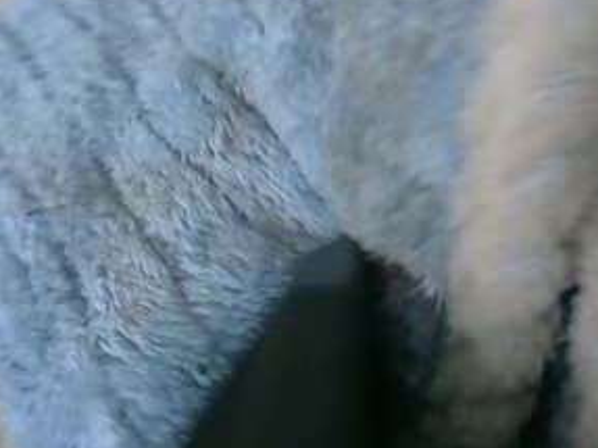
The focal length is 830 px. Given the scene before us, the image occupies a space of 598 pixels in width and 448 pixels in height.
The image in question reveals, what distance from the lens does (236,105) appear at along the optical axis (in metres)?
0.109

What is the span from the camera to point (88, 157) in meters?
0.122

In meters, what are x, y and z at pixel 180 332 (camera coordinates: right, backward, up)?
(-0.013, -0.099, -0.012)

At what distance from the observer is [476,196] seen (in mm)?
66

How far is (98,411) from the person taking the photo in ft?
0.330

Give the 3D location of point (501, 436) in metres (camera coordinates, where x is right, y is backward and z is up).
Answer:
(0.016, -0.067, -0.017)

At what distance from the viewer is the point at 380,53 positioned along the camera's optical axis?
0.081 m

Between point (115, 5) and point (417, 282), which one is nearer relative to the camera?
point (417, 282)

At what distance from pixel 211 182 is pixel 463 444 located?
0.168 feet

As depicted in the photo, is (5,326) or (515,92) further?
(5,326)

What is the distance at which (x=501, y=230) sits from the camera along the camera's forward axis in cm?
6.4

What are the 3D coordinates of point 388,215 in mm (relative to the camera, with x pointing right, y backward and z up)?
(8, -77, 1)

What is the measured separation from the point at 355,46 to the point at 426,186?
2.0 centimetres

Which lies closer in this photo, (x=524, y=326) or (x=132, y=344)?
(x=524, y=326)

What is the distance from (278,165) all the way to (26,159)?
0.046 m

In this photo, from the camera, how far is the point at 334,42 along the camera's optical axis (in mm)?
91

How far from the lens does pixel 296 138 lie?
9.9 cm

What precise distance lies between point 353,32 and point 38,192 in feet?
0.196

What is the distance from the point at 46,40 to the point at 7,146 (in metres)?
0.019

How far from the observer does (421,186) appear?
2.85 inches
